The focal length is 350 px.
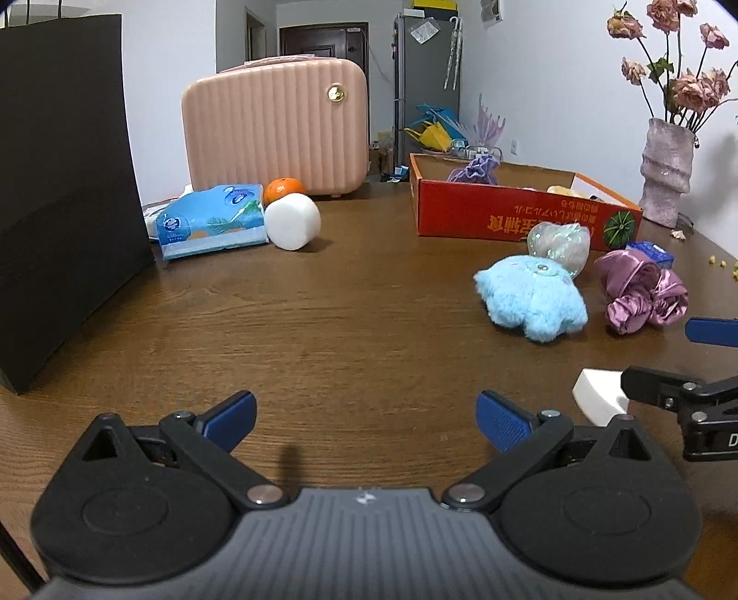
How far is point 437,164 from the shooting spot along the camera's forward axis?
0.559 meters

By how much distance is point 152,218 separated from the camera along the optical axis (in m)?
0.424

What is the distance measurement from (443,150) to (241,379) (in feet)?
8.529

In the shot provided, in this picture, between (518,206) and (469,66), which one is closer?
(518,206)

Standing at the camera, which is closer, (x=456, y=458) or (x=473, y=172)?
(x=456, y=458)

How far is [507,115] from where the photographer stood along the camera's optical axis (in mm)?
1738

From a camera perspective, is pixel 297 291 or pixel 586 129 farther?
pixel 586 129

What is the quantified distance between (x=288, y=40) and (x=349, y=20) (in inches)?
33.82

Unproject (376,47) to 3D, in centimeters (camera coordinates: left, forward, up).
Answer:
(-11.4, 359.2, 344.2)

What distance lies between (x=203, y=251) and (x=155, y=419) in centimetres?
24.7

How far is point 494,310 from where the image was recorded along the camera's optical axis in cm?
24.5

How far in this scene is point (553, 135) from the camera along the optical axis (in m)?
1.297

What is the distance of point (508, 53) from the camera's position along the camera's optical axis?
5.025 ft

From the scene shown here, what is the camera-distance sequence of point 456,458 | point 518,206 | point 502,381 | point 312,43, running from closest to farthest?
point 456,458, point 502,381, point 518,206, point 312,43

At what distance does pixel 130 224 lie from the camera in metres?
0.322

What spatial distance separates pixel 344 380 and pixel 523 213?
12.00 inches

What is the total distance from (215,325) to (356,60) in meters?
4.787

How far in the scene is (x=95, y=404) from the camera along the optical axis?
18.2 cm

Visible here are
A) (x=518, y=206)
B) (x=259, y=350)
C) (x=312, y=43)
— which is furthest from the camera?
(x=312, y=43)

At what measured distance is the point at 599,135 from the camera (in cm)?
97.0

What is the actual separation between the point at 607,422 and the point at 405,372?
5.25 inches

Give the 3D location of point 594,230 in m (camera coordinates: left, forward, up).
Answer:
(-0.299, 0.375, 0.104)

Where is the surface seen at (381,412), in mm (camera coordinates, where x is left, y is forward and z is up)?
(-8, 191, -59)
